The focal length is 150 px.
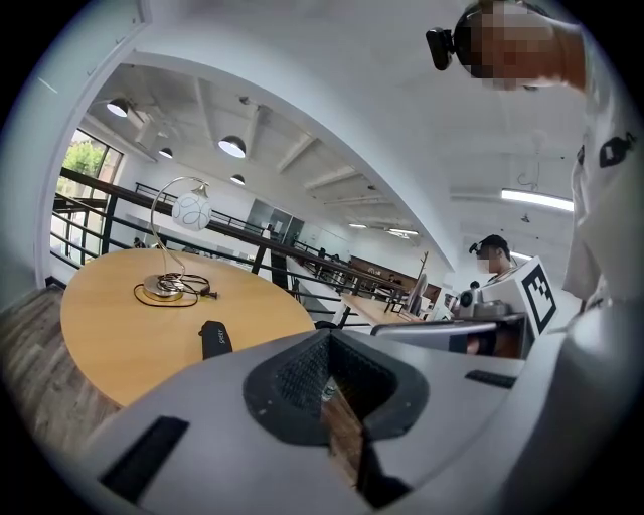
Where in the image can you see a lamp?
(166, 287)

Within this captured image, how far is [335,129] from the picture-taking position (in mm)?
1245

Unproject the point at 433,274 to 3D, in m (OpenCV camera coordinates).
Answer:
(4.002, 0.657, 4.846)

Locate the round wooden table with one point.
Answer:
(100, 327)

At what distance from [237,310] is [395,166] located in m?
2.339

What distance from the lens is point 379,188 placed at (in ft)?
6.356

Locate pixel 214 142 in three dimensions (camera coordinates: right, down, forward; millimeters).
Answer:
(-3716, -3894, 3771)

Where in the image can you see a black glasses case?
(215,339)

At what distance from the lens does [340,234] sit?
6.729 meters

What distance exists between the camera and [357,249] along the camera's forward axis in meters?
6.717

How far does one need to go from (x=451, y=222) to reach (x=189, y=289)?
16.111 feet

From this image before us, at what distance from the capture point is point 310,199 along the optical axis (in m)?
6.426

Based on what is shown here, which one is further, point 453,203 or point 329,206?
point 329,206

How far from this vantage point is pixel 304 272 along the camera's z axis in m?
5.813

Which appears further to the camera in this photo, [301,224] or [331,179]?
[301,224]

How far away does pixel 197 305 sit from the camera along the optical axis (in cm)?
42.9

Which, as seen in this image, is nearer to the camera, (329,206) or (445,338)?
(445,338)

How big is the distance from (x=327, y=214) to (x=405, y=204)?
189.24 inches

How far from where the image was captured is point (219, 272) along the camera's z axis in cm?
78.0

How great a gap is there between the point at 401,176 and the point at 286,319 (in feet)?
7.584
